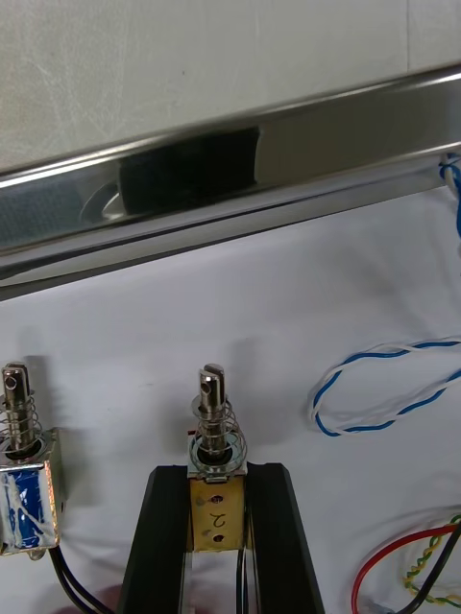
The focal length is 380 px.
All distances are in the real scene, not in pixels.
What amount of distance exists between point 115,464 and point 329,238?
8.9cm

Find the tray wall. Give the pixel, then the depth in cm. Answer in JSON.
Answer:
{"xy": [288, 162], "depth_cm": 6.0}

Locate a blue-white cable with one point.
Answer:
[382, 425]

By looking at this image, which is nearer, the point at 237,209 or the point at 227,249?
the point at 237,209

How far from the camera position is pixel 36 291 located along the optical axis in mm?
93

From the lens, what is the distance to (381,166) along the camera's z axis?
62 mm

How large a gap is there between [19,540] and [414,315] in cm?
12.4

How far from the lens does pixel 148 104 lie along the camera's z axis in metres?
0.083

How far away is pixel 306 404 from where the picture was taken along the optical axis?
0.363ft

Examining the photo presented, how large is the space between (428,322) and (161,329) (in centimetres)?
7.4

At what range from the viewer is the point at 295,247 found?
0.095 m

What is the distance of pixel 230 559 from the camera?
0.131 metres

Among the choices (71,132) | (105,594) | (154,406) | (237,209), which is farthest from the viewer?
(105,594)

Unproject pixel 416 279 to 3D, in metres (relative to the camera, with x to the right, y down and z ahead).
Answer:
(0.052, -0.005, 0.101)

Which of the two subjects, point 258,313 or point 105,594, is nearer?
point 258,313

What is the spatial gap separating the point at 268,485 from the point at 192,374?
34 mm

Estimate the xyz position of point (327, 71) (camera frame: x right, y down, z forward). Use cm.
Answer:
(2.4, -5.1, 8.4)

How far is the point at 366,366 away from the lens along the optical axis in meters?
0.108

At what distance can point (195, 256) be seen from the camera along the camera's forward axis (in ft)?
0.306
